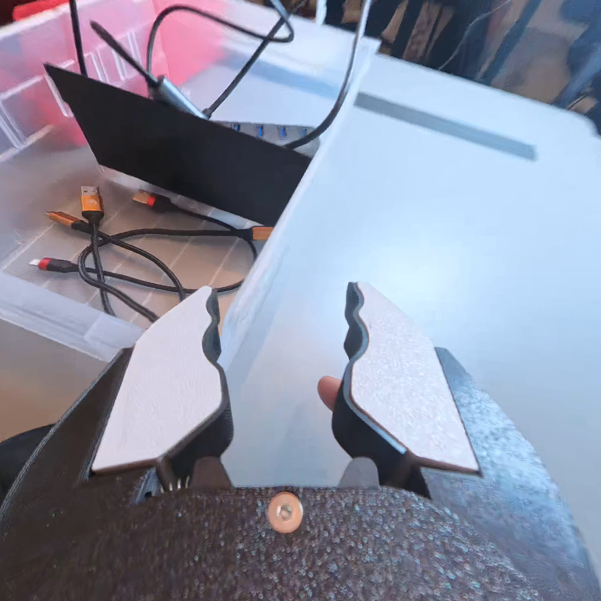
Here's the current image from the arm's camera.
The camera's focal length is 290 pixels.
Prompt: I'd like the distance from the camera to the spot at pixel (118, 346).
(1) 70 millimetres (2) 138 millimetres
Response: (2) 138 millimetres

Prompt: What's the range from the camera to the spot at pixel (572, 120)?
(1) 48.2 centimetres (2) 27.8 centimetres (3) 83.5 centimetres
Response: (1) 48.2 centimetres

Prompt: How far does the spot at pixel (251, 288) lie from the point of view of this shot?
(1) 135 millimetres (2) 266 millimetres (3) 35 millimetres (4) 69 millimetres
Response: (1) 135 millimetres

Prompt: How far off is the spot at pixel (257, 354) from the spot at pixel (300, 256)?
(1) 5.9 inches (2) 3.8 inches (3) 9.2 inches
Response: (2) 3.8 inches

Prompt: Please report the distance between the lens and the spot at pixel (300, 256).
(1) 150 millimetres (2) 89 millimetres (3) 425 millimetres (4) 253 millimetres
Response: (4) 253 millimetres

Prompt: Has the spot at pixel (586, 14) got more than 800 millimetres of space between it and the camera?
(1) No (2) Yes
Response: (2) Yes

